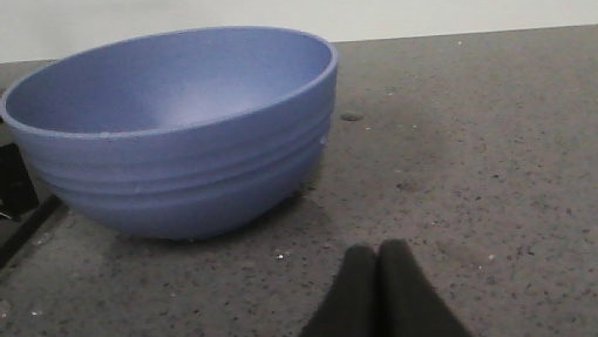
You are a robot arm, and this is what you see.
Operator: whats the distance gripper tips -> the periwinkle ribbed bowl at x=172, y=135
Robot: ~4.7 in
